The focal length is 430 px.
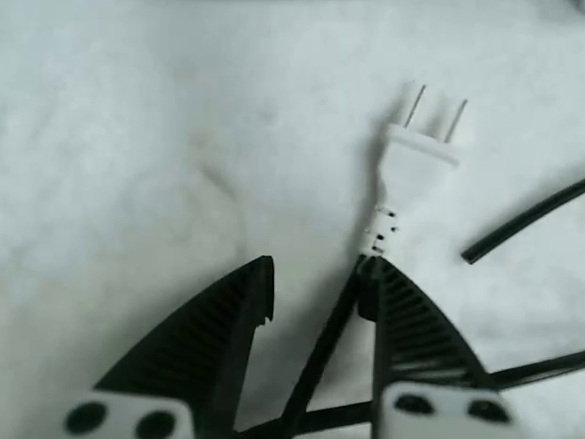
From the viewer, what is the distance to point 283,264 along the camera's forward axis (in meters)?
0.135

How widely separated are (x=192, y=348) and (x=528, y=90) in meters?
0.122

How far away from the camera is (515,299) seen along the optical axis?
0.124 m

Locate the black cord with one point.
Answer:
(317, 353)

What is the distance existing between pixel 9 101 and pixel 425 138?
15.0 centimetres

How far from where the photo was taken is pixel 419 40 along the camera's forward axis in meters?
0.140

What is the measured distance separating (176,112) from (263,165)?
0.121ft

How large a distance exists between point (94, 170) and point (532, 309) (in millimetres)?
146

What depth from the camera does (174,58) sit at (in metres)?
0.151

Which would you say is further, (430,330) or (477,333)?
(477,333)

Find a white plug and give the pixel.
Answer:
(418,160)

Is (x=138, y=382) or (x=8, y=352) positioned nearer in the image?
(x=138, y=382)

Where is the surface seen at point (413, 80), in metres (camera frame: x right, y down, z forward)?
(0.039, -0.045, 0.138)

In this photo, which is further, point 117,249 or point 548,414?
point 117,249

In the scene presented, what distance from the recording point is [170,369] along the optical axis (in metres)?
0.088

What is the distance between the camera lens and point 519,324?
0.123m

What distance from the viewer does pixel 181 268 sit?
5.46 inches

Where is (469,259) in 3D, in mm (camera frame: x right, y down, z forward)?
(52, 12, 126)

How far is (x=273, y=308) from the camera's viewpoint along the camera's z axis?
133 mm
